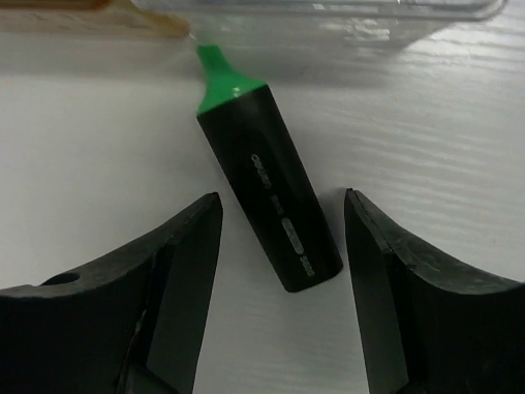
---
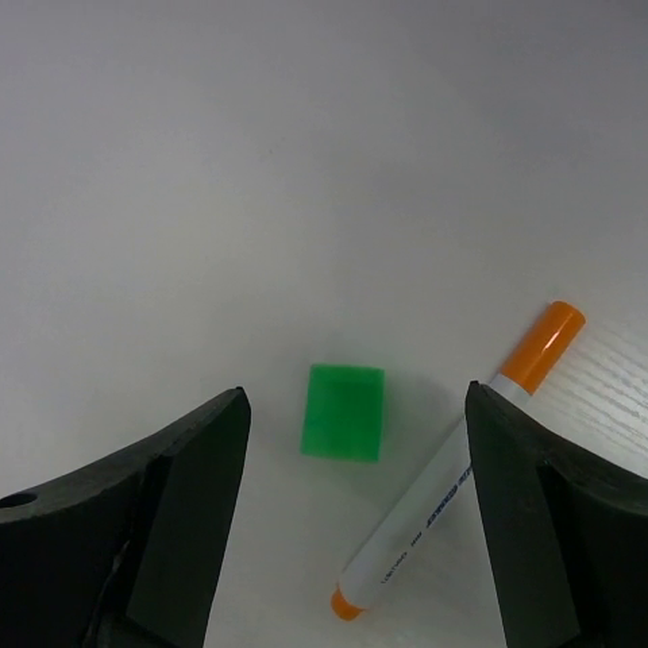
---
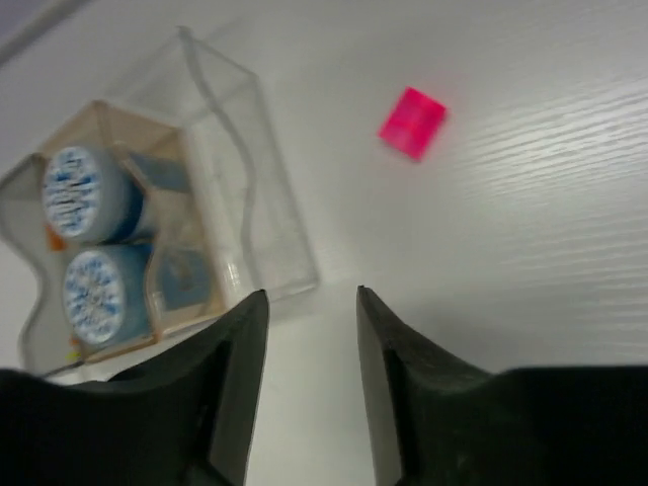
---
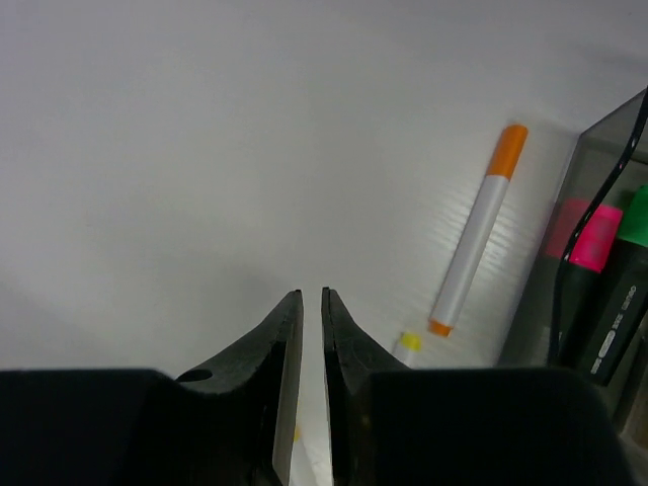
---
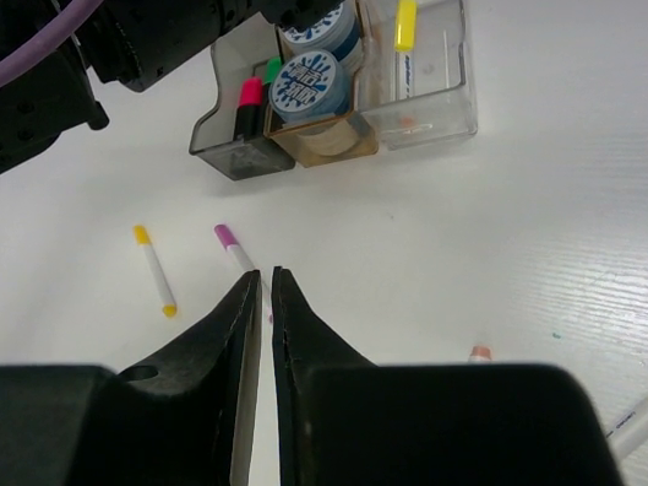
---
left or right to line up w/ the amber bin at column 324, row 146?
right
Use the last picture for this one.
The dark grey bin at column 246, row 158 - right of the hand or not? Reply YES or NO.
NO
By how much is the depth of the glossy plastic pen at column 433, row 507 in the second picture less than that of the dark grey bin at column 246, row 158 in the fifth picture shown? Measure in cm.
27
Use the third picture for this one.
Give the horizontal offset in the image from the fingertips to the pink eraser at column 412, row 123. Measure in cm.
right: 5
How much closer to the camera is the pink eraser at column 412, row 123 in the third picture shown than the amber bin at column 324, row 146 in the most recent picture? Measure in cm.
20
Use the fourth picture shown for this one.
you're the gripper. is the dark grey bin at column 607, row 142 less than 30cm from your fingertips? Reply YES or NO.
YES
